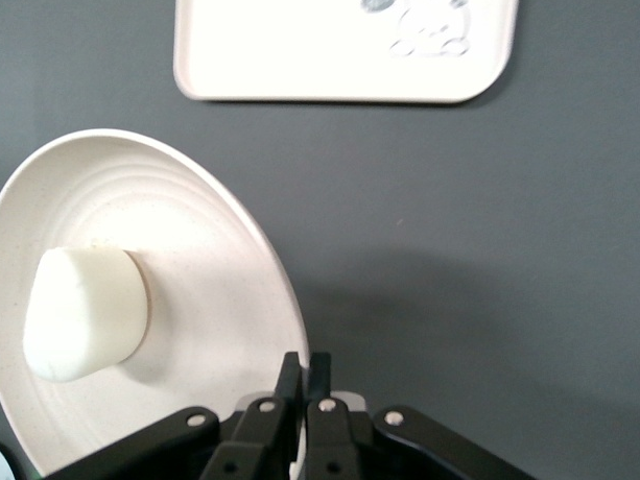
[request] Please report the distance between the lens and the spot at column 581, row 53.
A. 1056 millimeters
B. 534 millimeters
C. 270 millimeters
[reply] C
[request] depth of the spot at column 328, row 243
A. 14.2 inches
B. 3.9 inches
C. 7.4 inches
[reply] A
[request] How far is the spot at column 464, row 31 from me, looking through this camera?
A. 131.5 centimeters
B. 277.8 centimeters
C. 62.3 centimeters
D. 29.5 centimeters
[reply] D
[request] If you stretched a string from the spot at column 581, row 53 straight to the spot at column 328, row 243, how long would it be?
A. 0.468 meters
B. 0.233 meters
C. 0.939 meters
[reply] B
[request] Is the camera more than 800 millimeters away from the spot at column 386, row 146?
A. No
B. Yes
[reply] A
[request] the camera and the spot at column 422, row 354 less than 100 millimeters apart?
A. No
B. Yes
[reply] A
